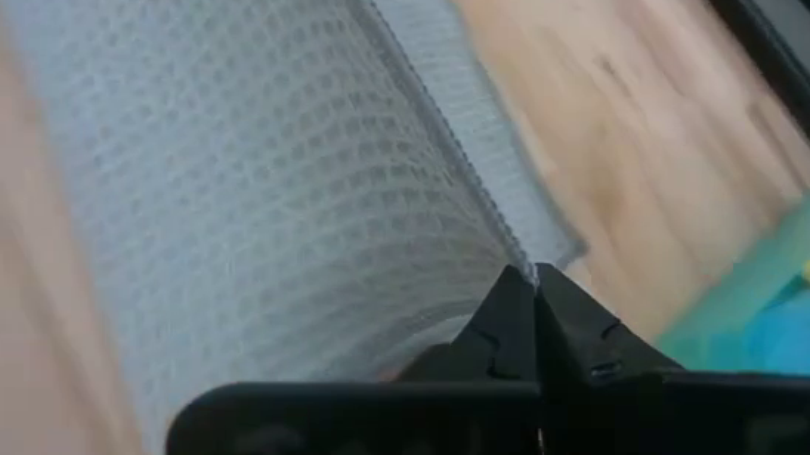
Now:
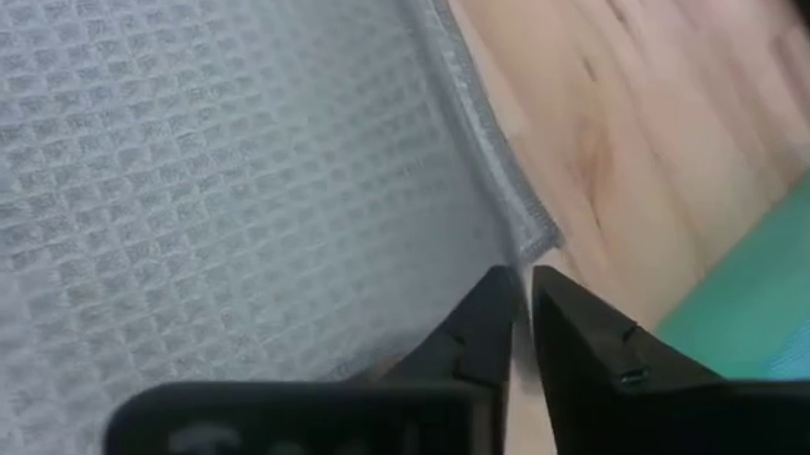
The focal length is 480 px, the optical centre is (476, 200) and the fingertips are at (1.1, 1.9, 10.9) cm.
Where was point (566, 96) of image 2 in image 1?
[583, 146]
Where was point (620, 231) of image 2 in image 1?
[631, 249]
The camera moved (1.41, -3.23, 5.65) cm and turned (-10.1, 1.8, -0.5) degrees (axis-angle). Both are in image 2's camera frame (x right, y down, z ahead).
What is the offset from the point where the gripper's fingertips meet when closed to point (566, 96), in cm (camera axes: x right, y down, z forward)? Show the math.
Same point in image 1: (583, 146)
Lens distortion: small
With the camera's turn undone = (583, 146) rotated by (10.1, -1.8, 0.5) degrees = (572, 59)
Parallax in y = 59 - 96 = -37 px
Pixels from centre = 59 - 200 = -141 px
Depth = (focal length * move down - pixels from centre * move ahead) / parallax = (480 * (-3.23) - (-141) * 5.65) / (-37) = (-1550.4 - (-796.65)) / (-37) = -753.75 / (-37) = 20.4 cm
Right of the camera = (x - centre x) * depth / focal length = (566 - 476) * 20.4 / 480 = 3.8 cm
Down from the camera = (y - centre y) * depth / focal length = (96 - 200) * 20.4 / 480 = -4.4 cm
From the fingertips = (right, down, depth) - fingertips = (3.8, -4.4, 20.4) - (1.1, 1.9, 10.9) = (2.7, -6.3, 9.5) cm
Between the fingers? no
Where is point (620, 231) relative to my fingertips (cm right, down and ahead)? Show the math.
Same point in image 1: (631, 249)
Lens distortion: small
With the camera's turn undone = (631, 249) rotated by (10.1, -1.8, 0.5) degrees = (614, 165)
Parallax in y = 165 - 231 = -66 px
Pixels from centre = 165 - 200 = -35 px
Depth = (focal length * move down - pixels from centre * move ahead) / parallax = (480 * (-3.23) - (-35) * 5.65) / (-66) = (-1550.4 - (-197.75)) / (-66) = -1352.65 / (-66) = 20.5 cm
Right of the camera = (x - centre x) * depth / focal length = (620 - 476) * 20.5 / 480 = 6.2 cm
Down from the camera = (y - centre y) * depth / focal length = (231 - 200) * 20.5 / 480 = 1.3 cm
From the fingertips = (right, down, depth) - fingertips = (6.2, 1.3, 20.5) - (1.1, 1.9, 10.9) = (5.1, -0.6, 9.6) cm
Between the fingers? no
